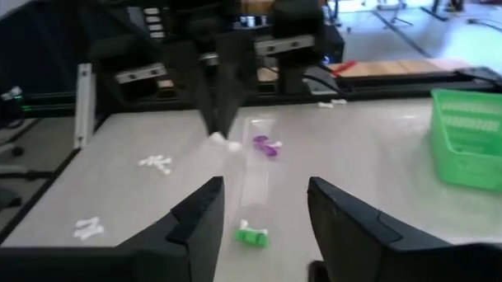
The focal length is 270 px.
**Question:** how far from the green basket @ x=471, y=123 are the gripper tips right now
(Unit: inches) Digits only.
**Answer:** 16.8

